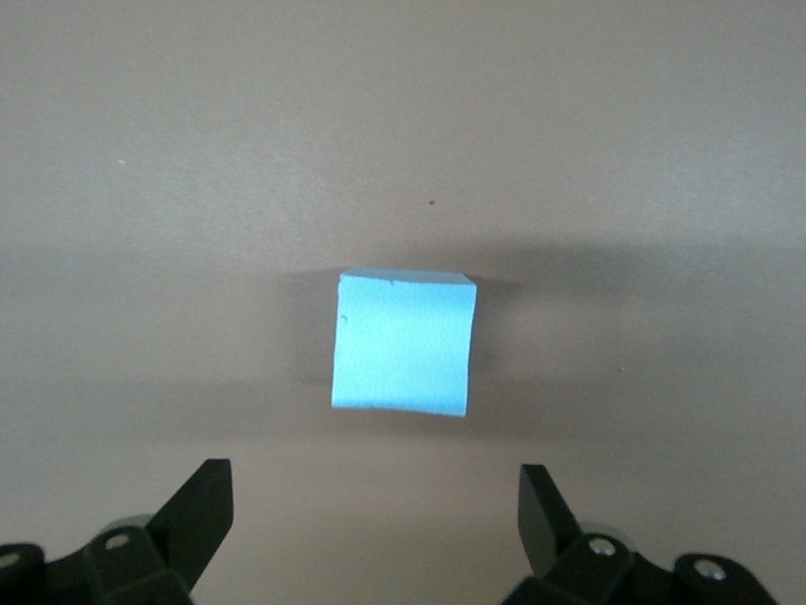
- what sideways move puts the gripper in line with the small light sky-blue matte cube at <404, 322>?
- right by 1 centimeter
- From this vantage point, how far off is the small light sky-blue matte cube at <404, 322>?
- 21 centimeters
